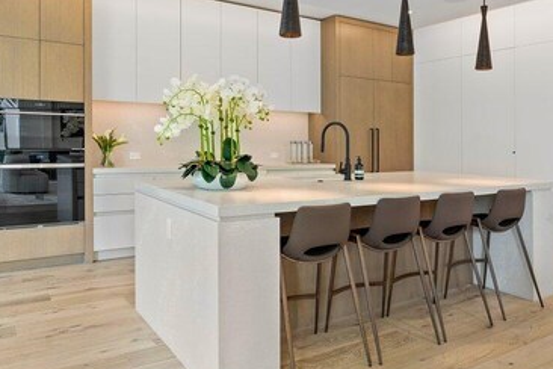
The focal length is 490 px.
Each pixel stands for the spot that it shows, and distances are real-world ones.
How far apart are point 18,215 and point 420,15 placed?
16.6 ft

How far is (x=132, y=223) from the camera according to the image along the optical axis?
5019 millimetres

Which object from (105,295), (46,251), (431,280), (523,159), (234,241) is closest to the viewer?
(234,241)

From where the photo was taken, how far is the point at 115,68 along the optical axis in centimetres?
503

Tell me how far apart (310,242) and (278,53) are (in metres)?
4.04

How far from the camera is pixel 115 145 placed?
516 centimetres

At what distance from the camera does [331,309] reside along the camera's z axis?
327 cm

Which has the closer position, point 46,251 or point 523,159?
point 46,251

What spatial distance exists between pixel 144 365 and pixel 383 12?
192 inches

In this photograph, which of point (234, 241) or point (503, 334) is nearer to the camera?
point (234, 241)

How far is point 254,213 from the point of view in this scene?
91.7 inches

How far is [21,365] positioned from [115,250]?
7.53ft

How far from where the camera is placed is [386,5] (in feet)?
18.3

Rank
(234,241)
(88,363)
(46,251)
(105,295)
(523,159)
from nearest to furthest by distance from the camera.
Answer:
(234,241) < (88,363) < (105,295) < (46,251) < (523,159)

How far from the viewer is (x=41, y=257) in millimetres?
4583

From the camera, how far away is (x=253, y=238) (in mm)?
2343

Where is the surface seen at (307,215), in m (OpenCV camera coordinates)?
(0.15, 0.15, 2.46)

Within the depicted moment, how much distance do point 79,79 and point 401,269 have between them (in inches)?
131

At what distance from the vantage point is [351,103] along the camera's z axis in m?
6.32

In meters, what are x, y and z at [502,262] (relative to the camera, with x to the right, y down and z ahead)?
(1.81, 0.62, 3.96)

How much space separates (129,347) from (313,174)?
296 cm

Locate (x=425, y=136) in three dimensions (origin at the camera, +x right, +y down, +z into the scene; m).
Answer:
(2.10, -0.68, 6.88)

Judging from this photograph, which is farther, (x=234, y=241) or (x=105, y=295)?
(x=105, y=295)
